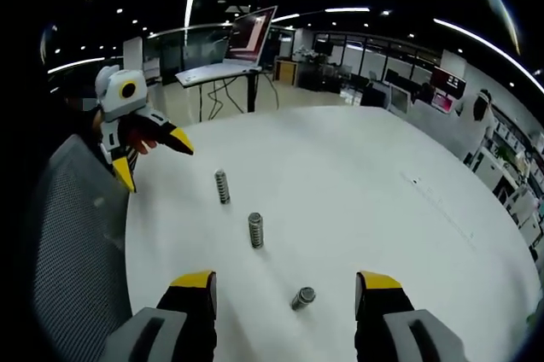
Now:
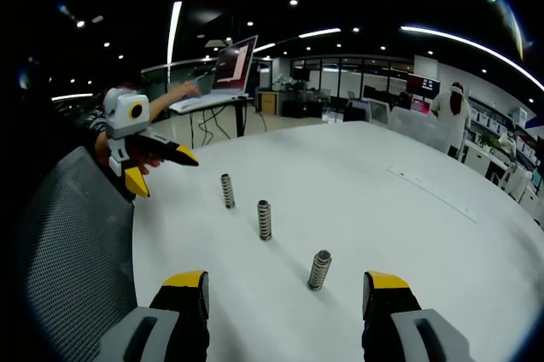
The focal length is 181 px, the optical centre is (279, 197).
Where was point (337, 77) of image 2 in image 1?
[361, 55]
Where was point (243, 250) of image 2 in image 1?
[232, 256]
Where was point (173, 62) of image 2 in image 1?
[191, 26]
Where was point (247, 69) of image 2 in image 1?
[262, 40]
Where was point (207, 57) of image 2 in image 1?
[227, 22]
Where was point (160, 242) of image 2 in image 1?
[153, 236]
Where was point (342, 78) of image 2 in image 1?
[365, 58]
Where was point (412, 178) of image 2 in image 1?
[423, 188]
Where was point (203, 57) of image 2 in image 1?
[223, 22]
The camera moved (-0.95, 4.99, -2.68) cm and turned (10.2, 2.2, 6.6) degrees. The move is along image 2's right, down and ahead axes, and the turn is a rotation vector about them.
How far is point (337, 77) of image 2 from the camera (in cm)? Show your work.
In image 1: (361, 55)
Lens distortion: too large to triangulate
Depth by eye ≈ 429.4 cm
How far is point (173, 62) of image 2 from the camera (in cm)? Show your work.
In image 1: (191, 26)
Lens distortion: too large to triangulate
Depth by eye ≈ 363.7 cm
